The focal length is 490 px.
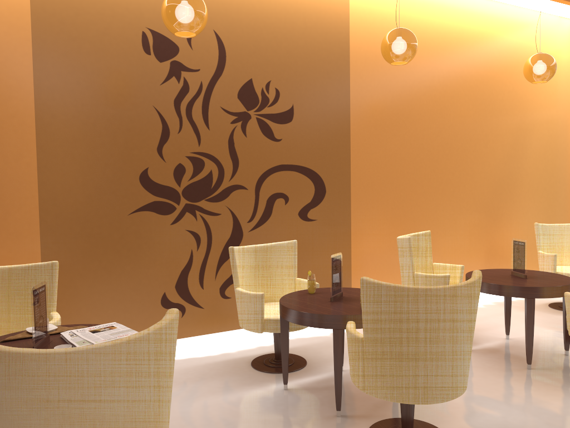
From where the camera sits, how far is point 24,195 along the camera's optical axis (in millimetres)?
3968

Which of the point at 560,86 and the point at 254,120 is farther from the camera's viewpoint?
the point at 560,86

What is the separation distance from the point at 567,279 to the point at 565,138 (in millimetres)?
3842

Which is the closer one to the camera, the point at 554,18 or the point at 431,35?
the point at 431,35

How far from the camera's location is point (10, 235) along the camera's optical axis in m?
3.93

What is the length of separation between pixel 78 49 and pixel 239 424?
3.21m

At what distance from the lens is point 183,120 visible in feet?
14.9

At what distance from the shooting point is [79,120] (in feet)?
13.6

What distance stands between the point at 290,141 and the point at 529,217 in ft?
12.8

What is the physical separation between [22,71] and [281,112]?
7.63 feet

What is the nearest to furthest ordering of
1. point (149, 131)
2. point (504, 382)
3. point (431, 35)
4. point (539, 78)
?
point (504, 382)
point (149, 131)
point (539, 78)
point (431, 35)

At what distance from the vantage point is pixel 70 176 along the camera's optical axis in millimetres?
4122

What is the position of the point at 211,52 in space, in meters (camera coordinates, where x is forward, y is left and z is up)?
(4.65, 0.69, 1.52)

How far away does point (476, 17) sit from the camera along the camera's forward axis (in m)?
6.27

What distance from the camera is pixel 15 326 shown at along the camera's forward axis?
3424 mm

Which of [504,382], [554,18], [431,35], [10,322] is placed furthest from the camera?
[554,18]

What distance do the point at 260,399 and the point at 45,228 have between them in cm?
222

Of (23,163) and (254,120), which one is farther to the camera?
(254,120)

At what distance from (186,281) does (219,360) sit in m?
0.80

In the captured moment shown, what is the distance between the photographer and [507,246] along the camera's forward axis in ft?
22.1

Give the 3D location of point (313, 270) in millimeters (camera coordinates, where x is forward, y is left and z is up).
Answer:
(5281, -307, -599)

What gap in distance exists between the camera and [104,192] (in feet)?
14.0

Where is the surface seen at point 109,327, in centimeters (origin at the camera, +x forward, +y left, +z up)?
(284, 101, -65)
